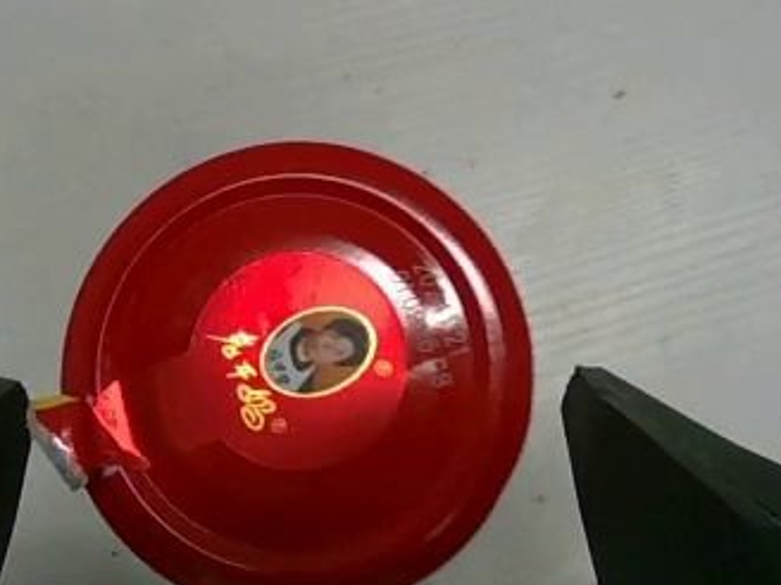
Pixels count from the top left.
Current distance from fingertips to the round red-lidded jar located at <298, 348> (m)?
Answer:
0.021 meters.
